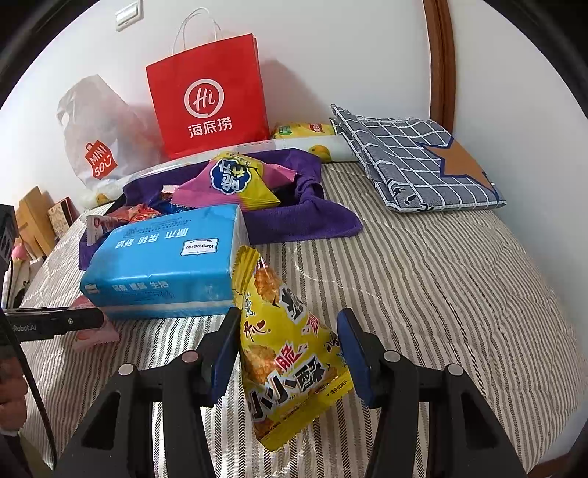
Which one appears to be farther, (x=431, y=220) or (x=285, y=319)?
(x=431, y=220)

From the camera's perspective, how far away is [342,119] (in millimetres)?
349

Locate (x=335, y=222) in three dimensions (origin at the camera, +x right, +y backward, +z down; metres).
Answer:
(0.049, -0.236, -0.035)

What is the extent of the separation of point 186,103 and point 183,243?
1.209ft

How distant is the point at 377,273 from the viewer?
198 millimetres

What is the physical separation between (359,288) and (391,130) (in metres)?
0.380

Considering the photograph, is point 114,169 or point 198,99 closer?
point 198,99

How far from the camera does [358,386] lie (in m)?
0.072

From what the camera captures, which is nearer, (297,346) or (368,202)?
(297,346)

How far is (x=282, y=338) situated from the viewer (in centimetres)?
9.5

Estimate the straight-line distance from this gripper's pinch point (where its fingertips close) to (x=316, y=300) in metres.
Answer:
0.057

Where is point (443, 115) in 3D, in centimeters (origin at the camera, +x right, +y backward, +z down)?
(41.8, -42.0, -38.2)

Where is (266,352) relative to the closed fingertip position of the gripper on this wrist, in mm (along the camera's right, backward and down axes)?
(-11, 38, 5)

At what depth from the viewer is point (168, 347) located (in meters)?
0.154

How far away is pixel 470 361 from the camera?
119mm

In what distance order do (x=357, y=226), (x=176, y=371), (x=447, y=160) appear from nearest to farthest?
(x=176, y=371) < (x=357, y=226) < (x=447, y=160)

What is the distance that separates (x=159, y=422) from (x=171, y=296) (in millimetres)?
98

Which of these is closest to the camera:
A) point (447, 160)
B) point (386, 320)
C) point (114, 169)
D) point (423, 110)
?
point (386, 320)

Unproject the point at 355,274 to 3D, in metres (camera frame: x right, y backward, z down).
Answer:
(0.059, -0.199, 0.017)

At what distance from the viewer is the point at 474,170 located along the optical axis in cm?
29.3

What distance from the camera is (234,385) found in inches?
5.26

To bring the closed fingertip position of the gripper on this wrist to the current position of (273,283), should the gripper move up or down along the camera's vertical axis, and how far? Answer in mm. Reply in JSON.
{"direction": "up", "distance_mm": 24}

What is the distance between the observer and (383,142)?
356 mm

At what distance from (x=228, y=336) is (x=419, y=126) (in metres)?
0.536

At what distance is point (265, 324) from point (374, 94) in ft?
1.973

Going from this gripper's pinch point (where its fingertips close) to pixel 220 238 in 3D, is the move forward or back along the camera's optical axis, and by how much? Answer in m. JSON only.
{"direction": "forward", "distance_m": 0.030}

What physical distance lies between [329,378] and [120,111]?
58.4cm
